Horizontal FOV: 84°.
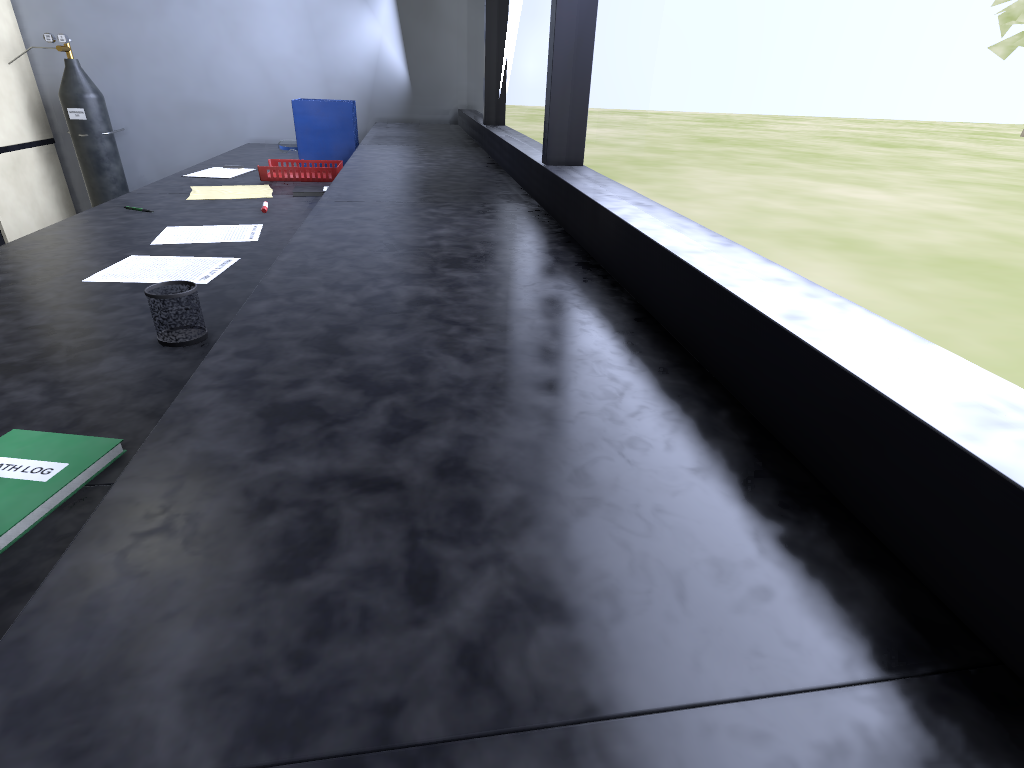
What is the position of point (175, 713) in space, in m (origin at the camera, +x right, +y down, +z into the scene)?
(-0.171, 0.167, 0.287)

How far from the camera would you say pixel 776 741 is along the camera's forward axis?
28.6 centimetres

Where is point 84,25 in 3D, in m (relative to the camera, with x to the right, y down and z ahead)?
(-2.582, -2.166, 3.418)

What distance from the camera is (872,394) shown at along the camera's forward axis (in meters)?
0.419

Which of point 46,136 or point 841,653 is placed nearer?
point 841,653

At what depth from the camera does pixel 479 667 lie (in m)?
0.316

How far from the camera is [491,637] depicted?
333 millimetres

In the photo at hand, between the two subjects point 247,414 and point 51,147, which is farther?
point 51,147

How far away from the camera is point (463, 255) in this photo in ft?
3.445

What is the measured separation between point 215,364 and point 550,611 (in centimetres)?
47.5

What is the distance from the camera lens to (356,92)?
12.496ft

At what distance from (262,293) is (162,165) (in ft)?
12.632

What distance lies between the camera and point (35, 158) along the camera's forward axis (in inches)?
136.69

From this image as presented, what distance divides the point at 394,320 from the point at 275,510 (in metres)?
0.382

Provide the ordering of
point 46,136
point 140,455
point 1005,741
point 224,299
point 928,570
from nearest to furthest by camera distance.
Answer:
point 1005,741 → point 928,570 → point 140,455 → point 224,299 → point 46,136

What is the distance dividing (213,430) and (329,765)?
335 millimetres

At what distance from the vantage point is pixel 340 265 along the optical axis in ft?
3.167

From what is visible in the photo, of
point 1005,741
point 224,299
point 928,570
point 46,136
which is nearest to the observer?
point 1005,741

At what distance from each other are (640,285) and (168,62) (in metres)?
4.064

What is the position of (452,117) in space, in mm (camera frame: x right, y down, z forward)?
(-418, -1871, 3973)

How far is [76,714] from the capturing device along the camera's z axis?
0.284 m

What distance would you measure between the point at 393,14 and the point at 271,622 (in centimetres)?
419.6

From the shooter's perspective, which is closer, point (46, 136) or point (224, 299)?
point (224, 299)
